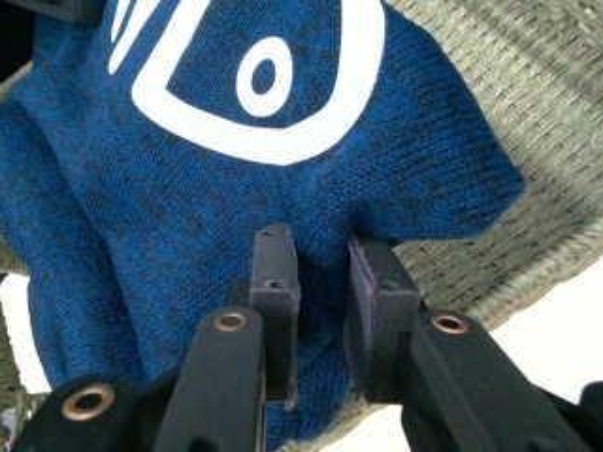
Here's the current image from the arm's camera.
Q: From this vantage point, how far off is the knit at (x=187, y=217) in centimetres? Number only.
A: 13.5
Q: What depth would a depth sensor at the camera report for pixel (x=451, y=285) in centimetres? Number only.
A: 24.8
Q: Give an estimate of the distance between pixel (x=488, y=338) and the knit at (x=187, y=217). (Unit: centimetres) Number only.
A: 9.8
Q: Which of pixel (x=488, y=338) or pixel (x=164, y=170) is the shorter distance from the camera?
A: pixel (x=488, y=338)
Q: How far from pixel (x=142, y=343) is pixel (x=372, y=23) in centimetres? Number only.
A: 11.7
